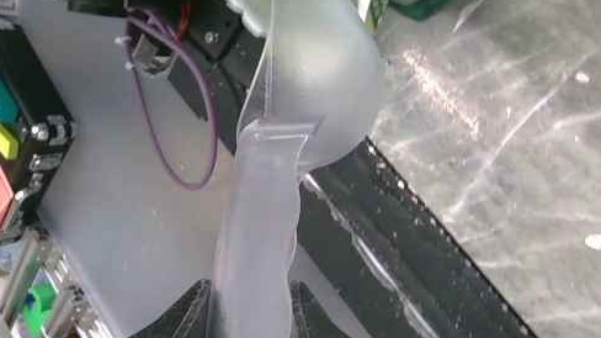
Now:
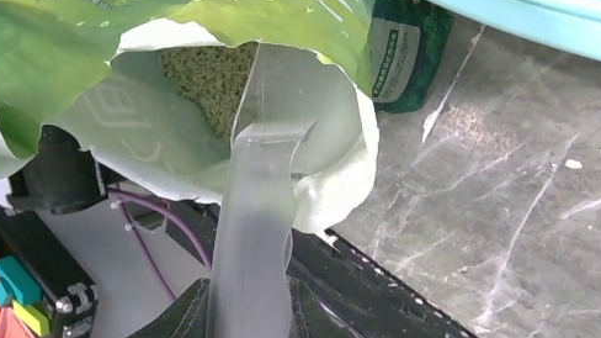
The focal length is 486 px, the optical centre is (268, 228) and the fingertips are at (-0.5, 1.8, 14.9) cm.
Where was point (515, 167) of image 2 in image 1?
[530, 70]
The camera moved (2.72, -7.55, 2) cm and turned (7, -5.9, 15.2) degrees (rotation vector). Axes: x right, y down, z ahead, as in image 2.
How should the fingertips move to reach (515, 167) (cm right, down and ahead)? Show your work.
Same point in image 1: (530, 70)
Lens distortion: small
With the camera's turn undone = (530, 70) rotated by (-7, 5.9, -15.2) degrees = (540, 56)
Shift in y = 56 − 167 = -111 px
Pixels from centre = 56 − 228 = -172 px
Depth = (focal length × move down − pixels from centre × move ahead) ÷ shift = (486 × (-7.55) − (-172) × 2) ÷ (-111) = (-3669.3 − (-344)) ÷ (-111) = -3325.3 ÷ (-111) = 30.0 cm
Right of the camera ≈ 15.4 cm
Down from the camera ≈ -3.8 cm
From the fingertips = (right, down, depth) − fingertips = (15.4, -3.8, 30.0) − (-0.5, 1.8, 14.9) = (15.9, -5.6, 15.1) cm
Between the fingers? no
